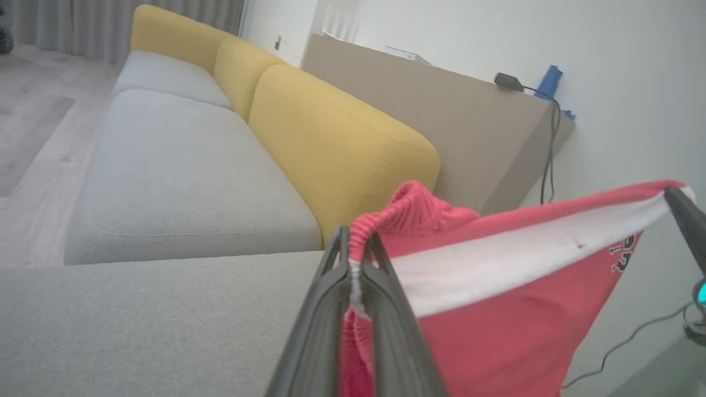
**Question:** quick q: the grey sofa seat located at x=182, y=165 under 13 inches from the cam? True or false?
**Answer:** False

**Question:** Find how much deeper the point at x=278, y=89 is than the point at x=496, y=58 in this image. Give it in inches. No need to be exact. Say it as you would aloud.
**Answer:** Eight inches

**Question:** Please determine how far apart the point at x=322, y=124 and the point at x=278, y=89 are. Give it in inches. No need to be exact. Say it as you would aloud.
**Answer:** Nineteen inches

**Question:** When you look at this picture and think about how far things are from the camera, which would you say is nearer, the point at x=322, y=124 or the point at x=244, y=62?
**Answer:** The point at x=322, y=124

